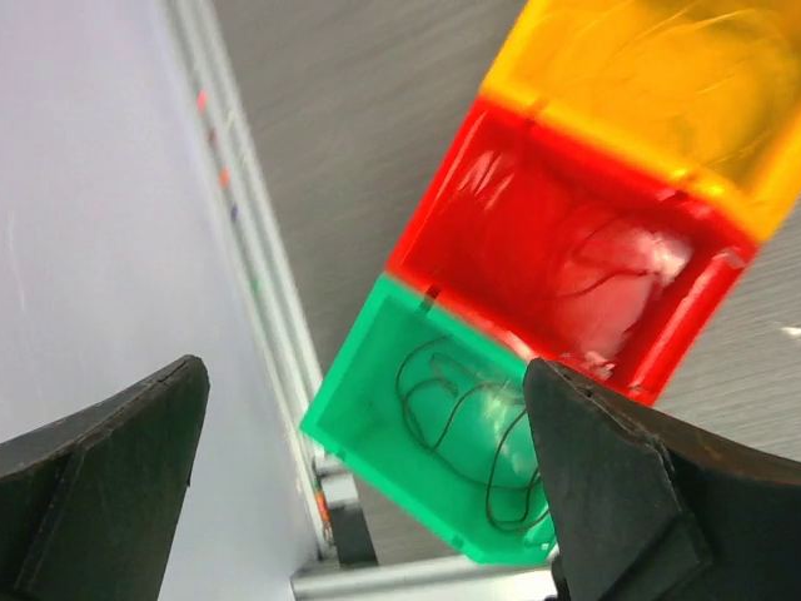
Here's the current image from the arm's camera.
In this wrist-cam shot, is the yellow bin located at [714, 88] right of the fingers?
Yes
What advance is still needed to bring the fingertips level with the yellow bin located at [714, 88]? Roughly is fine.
9 in
